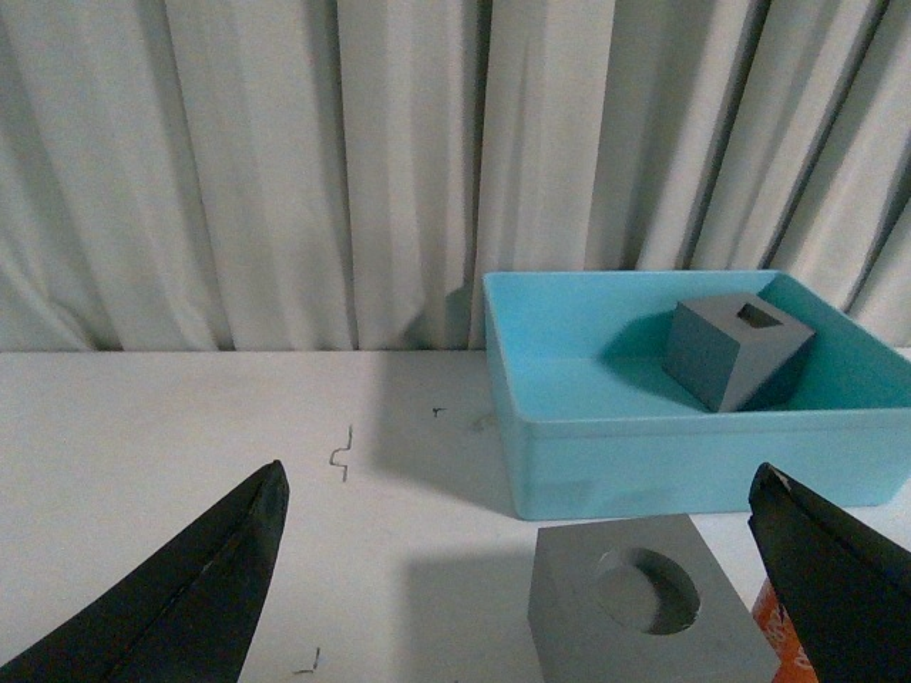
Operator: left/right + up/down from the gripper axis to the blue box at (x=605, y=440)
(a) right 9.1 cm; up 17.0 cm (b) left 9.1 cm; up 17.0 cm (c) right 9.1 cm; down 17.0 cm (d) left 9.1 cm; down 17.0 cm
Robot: c
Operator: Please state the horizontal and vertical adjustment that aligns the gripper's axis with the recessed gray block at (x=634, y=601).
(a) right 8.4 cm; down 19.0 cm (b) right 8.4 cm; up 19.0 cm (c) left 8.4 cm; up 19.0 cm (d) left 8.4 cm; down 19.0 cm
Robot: a
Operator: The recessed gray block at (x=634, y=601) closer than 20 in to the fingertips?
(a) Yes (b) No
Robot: a
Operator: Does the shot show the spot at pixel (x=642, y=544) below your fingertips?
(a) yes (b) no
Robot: a
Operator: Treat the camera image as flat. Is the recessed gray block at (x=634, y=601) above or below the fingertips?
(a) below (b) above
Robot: a
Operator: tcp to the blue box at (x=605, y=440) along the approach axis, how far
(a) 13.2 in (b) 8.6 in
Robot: b
